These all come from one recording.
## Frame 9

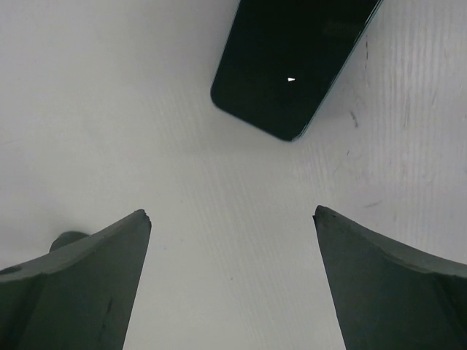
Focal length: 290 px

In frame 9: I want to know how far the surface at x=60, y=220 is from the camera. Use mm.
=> 340 millimeters
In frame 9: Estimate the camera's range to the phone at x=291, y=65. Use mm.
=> 172 millimeters
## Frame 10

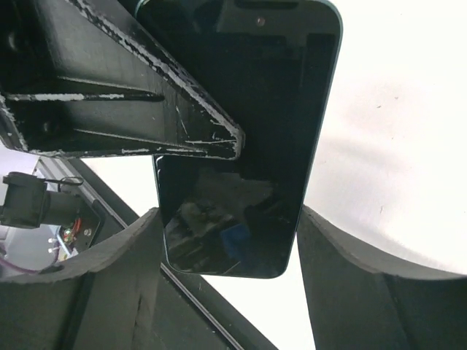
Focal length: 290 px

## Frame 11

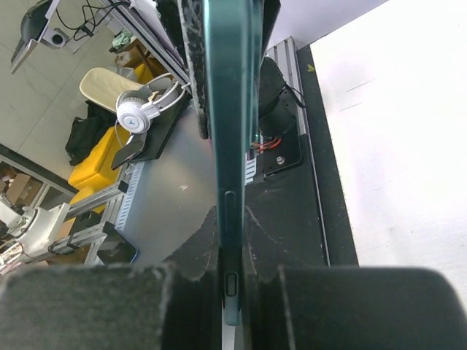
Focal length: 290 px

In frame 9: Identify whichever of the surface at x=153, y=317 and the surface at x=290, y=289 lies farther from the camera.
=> the surface at x=153, y=317
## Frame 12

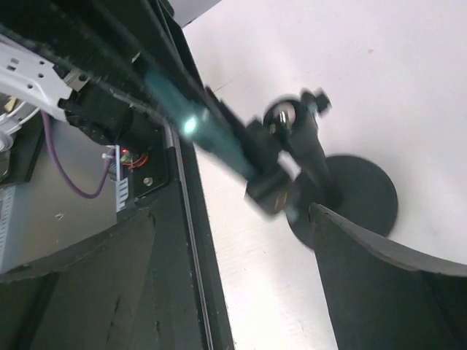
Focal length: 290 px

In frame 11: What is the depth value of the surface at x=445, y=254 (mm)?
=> 280 millimeters
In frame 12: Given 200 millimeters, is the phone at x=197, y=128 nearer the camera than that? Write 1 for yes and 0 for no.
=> 1
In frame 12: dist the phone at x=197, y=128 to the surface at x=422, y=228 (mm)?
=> 253 millimeters
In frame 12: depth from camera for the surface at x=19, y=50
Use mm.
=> 331 millimeters
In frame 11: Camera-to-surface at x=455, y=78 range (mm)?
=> 380 millimeters
